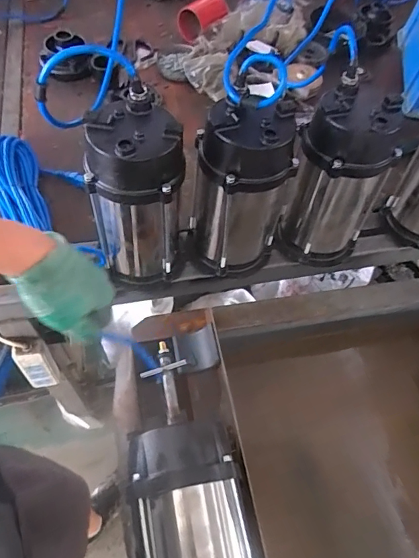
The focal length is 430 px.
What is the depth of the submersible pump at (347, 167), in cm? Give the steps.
Edge pixels: (376, 93), (290, 259)
Actual size ≈ 28.0 cm
Size in the image = √((376 - 290)² + (259 - 93)²) = 187 px
Depth = focal length · actual size / size in the image = 430 · 28.0 / 187 = 64.4 cm
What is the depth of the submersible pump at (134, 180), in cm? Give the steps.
Edge pixels: (135, 78), (134, 284)
Actual size ≈ 28.8 cm
Size in the image = √((135 - 134)² + (284 - 78)²) = 206 px
Depth = focal length · actual size / size in the image = 430 · 28.8 / 206 = 60.1 cm
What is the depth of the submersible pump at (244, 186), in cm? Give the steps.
Edge pixels: (251, 96), (243, 273)
Actual size ≈ 25.4 cm
Size in the image = √((251 - 243)² + (273 - 96)²) = 177 px
Depth = focal length · actual size / size in the image = 430 · 25.4 / 177 = 61.7 cm
